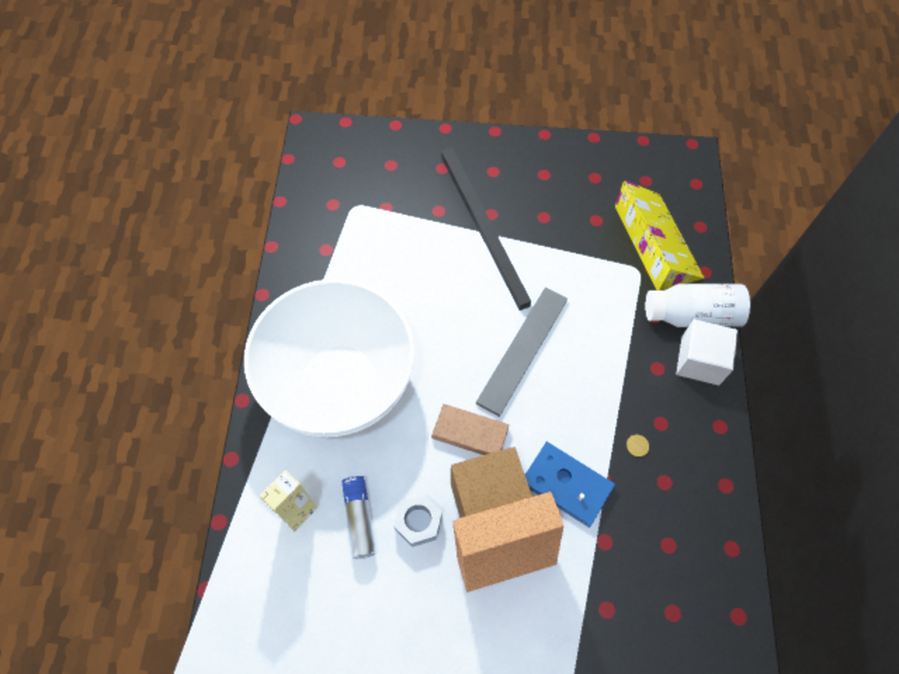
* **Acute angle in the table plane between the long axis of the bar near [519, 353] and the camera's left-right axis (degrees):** 60
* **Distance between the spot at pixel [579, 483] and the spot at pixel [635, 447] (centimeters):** 7.0
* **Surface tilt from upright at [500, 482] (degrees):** 90
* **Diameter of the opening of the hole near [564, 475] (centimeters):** 1.4
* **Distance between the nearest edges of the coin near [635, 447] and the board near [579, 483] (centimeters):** 3.7
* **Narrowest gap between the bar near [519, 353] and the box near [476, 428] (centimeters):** 0.8
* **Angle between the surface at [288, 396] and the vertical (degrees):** 44
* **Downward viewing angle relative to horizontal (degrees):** 65
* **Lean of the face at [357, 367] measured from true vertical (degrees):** 90
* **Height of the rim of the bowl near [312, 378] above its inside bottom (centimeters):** 6.4
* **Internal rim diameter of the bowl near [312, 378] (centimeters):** 14.5
